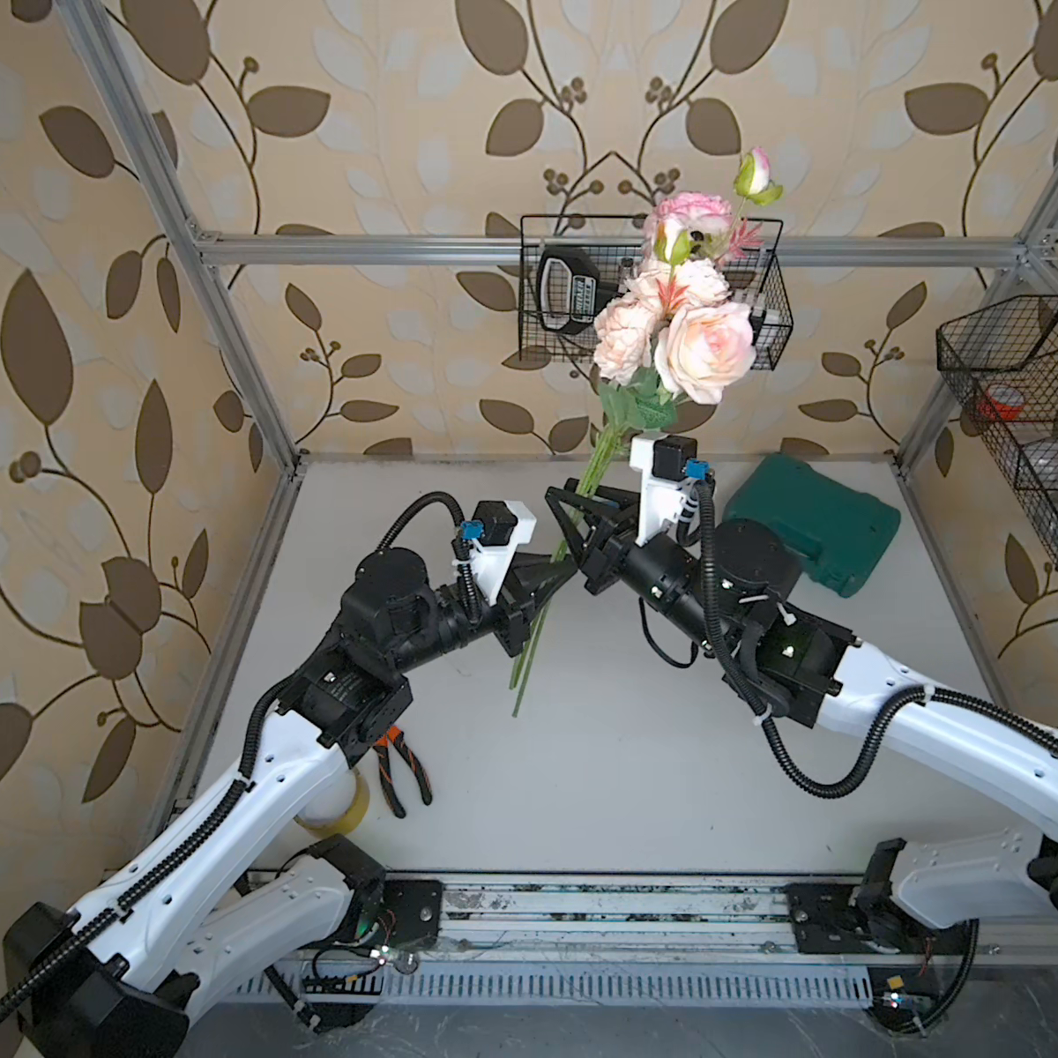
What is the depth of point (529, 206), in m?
0.913
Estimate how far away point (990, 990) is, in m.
0.706
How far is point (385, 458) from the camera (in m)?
1.241
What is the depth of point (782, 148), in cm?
84.6
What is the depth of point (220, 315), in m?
1.009
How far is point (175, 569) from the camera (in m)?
0.923
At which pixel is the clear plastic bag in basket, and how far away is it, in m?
(1051, 464), 0.811 m
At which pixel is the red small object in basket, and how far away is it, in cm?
(986, 405), 83.4 cm
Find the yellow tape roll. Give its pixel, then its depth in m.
(351, 819), 0.805 m
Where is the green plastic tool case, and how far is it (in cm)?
(860, 530), 105.1 cm
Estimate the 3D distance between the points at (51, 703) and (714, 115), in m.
1.029
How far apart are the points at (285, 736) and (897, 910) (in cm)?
59.9
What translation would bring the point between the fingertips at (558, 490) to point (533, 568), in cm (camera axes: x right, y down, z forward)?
-2.4, 7.4, 0.3
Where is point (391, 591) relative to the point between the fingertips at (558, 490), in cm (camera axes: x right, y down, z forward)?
-13.0, 8.4, -11.7
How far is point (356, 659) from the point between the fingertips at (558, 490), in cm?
23.7
